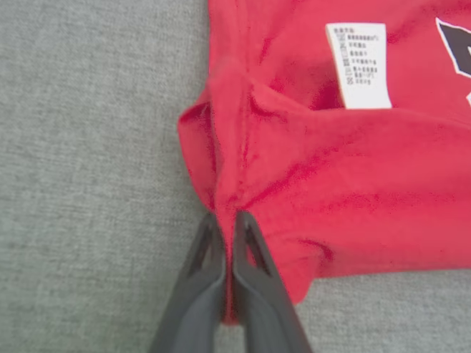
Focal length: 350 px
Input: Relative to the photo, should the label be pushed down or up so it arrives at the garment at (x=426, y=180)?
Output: down
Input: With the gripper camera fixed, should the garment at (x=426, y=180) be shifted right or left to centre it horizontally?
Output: left
